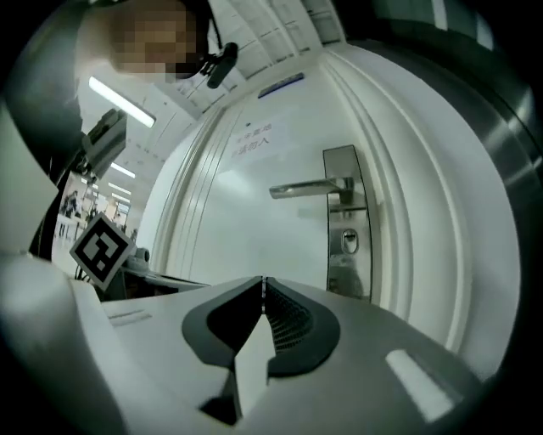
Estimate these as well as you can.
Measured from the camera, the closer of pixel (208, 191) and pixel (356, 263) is pixel (356, 263).
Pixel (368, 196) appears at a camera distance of eighteen centimetres.
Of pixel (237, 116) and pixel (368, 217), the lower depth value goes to pixel (368, 217).
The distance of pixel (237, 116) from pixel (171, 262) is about eighty-seven centimetres.
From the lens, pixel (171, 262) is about fifty centimetres away.
